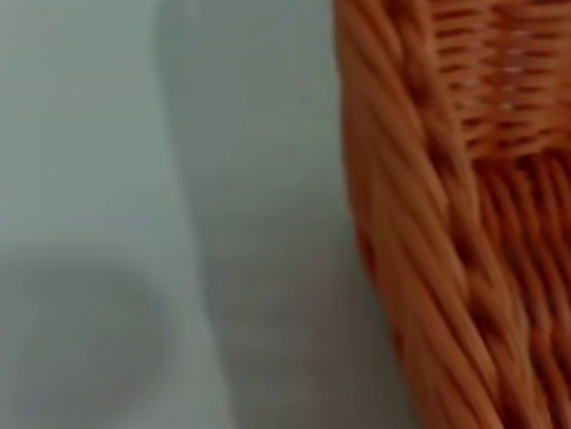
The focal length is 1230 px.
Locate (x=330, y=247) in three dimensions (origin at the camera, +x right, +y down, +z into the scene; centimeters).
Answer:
(1.0, 0.7, 26.7)

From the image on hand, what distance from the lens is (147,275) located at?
0.825 feet

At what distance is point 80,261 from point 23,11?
6.0 cm

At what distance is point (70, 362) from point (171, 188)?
0.045m

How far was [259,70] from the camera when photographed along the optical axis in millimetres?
281

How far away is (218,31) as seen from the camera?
0.282 meters

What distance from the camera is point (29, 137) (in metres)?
0.257

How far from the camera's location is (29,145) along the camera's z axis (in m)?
0.256

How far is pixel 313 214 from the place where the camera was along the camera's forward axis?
10.61 inches

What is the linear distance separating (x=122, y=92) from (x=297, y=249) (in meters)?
0.051

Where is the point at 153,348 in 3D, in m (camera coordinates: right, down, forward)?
(-0.026, 0.027, 0.245)

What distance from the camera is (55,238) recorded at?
0.249 m

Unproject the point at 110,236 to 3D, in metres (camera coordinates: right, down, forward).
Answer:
(-0.036, 0.005, 0.253)

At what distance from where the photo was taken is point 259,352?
9.92 inches

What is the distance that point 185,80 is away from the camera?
274 mm
